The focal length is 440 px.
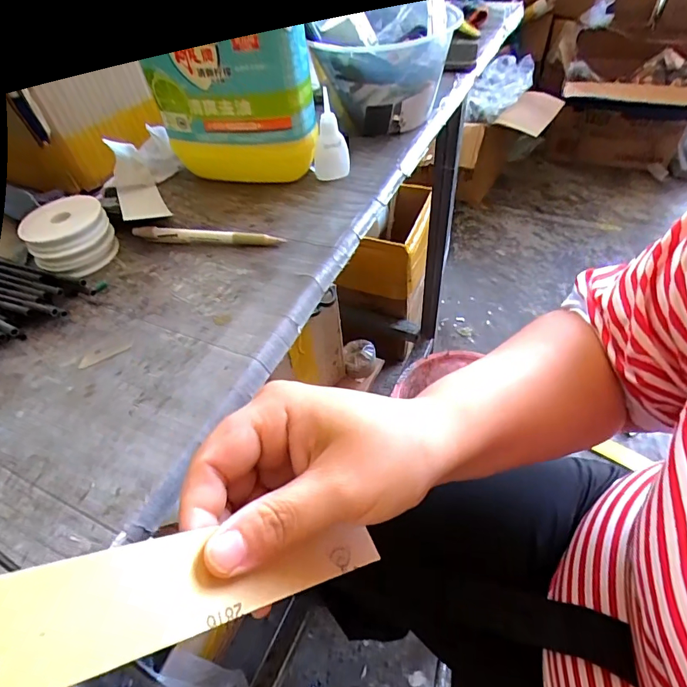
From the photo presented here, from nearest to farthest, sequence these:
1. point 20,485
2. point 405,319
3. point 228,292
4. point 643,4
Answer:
1. point 20,485
2. point 228,292
3. point 405,319
4. point 643,4

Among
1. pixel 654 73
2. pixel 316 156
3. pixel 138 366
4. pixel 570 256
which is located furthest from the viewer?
pixel 654 73

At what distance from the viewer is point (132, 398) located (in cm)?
27.7

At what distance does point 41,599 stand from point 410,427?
132 mm

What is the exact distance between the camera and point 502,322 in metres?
1.445

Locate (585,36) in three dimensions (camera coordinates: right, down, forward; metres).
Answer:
(1.176, -1.493, 2.141)

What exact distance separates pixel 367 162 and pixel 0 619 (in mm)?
444

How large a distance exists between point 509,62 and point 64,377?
239.8cm

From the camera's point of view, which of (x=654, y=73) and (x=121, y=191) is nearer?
(x=121, y=191)

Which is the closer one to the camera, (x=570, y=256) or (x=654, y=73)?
(x=570, y=256)

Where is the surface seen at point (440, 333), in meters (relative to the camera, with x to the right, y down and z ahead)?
(0.310, -0.031, 1.405)

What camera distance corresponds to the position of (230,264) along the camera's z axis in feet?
1.178

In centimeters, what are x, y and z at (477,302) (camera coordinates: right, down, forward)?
(45.7, -13.9, 150.1)

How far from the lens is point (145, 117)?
467 millimetres

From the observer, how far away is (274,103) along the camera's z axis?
368mm

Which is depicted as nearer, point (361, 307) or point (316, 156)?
point (316, 156)

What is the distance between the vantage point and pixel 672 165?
6.055 feet

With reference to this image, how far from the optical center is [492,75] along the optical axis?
6.520 feet

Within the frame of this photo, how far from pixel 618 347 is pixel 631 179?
209.5 centimetres

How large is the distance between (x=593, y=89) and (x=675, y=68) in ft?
0.995

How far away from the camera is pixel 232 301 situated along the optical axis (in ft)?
1.081

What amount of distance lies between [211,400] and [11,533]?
0.121m

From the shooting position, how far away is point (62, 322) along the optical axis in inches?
12.93
